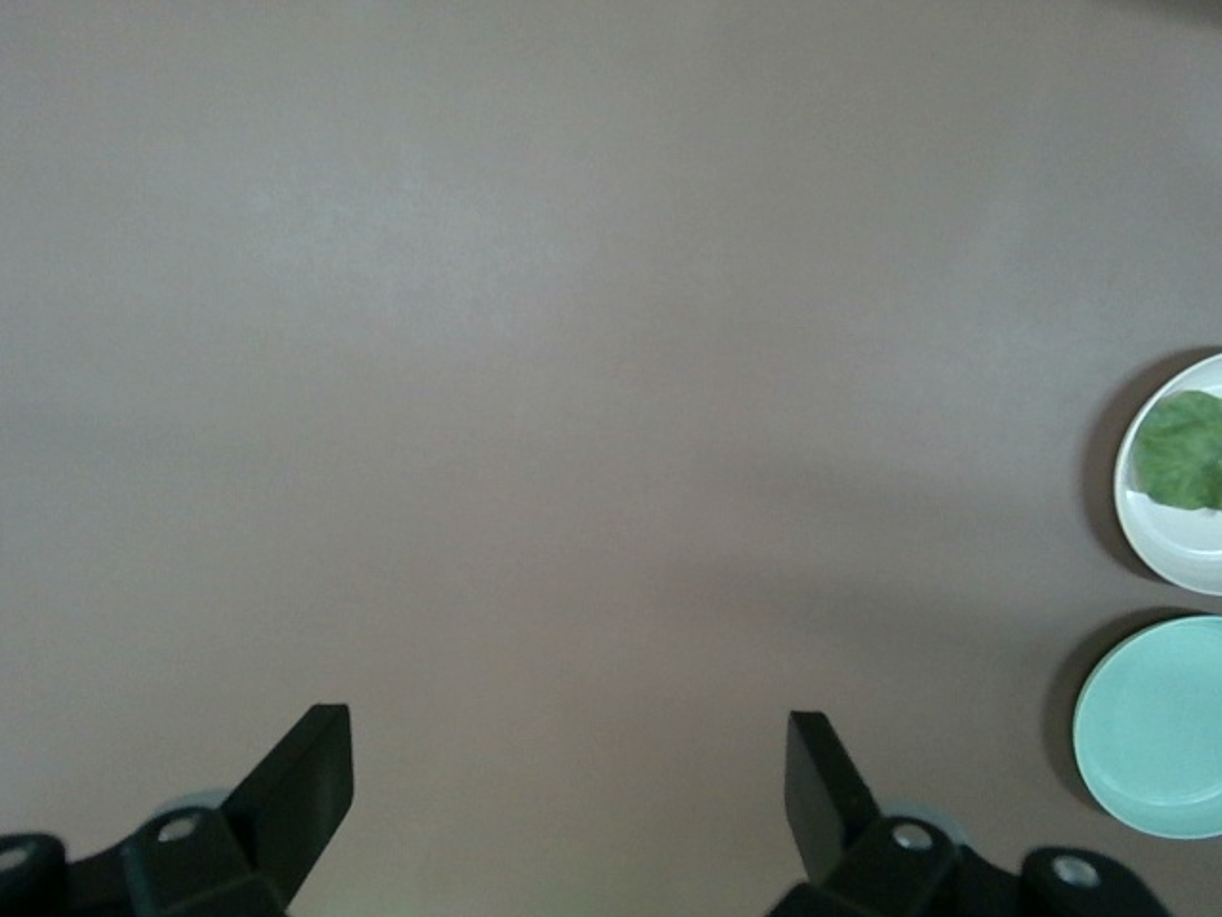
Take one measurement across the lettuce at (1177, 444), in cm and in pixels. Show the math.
Actual size ~ 9.0 cm
Endpoints: (1177, 394), (1177, 507)
Apparent size = 507 - 394 = 113 px
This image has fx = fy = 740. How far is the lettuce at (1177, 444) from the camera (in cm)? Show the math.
Distance from the camera = focal length * actual size / apparent size = 740 * 9.0 / 113 = 58.9 cm
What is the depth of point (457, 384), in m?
0.601
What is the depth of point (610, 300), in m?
0.589
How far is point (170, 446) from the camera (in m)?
0.614
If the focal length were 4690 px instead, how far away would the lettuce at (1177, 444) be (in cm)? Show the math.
Distance from the camera = focal length * actual size / apparent size = 4690 * 9.0 / 113 = 373.5 cm
